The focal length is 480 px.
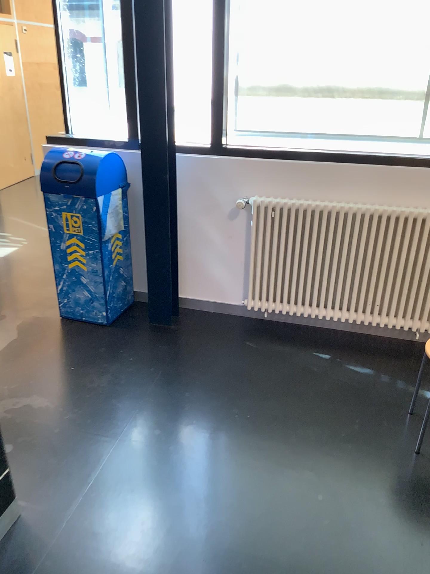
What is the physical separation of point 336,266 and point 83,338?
1614mm

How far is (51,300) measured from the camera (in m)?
3.38

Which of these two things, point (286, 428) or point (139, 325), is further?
point (139, 325)

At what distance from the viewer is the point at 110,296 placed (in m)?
3.15

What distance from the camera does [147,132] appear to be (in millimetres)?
2623

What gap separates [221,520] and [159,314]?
4.93 feet

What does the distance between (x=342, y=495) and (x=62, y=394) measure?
4.67 ft

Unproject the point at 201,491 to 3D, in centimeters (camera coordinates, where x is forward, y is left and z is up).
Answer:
(190, 5, -84)

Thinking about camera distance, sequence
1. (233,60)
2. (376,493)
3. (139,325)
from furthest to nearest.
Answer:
(139,325) → (233,60) → (376,493)

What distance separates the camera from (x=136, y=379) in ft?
8.46

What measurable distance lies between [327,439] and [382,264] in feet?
3.71

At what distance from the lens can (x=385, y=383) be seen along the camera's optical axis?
8.45 feet

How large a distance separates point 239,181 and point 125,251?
89 centimetres

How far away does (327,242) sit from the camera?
2.85m

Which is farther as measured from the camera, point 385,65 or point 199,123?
point 199,123

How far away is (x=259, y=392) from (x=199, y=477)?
2.13 feet

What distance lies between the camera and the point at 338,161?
2.72 m

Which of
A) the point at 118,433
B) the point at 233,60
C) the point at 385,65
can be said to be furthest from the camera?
the point at 233,60

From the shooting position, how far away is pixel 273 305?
3.11m

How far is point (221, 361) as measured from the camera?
276 cm

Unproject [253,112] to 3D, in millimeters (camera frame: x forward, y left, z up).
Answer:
(2916, -238, 1030)

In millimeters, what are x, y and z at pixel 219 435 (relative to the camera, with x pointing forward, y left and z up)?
(2199, -25, -711)

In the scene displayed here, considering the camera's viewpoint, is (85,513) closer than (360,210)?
Yes
